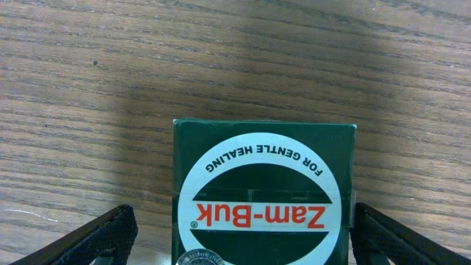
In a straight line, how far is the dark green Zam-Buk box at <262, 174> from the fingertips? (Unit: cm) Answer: The dark green Zam-Buk box at <262, 174> is 2.7 centimeters away.
